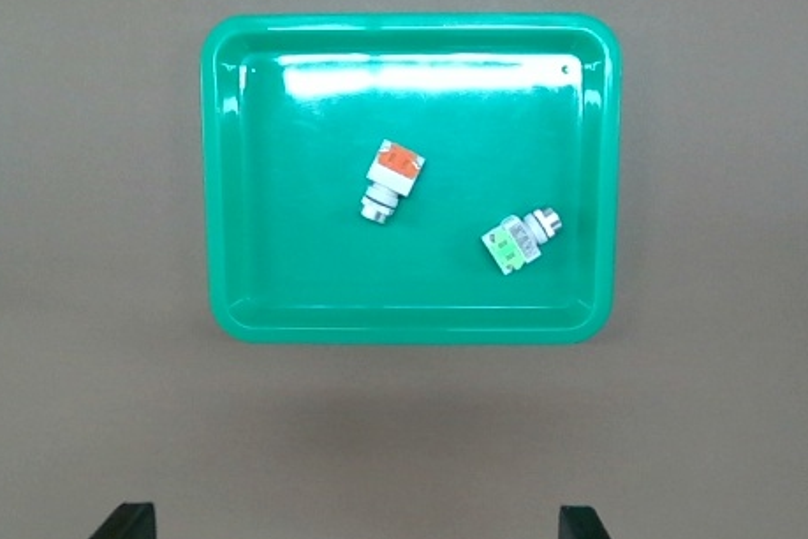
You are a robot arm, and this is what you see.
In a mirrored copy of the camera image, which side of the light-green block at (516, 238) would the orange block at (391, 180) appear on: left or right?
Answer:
right
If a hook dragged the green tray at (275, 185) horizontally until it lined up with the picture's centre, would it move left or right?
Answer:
right
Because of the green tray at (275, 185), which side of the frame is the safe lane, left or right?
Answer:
right
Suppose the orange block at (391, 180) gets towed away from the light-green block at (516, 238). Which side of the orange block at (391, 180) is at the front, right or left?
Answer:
left
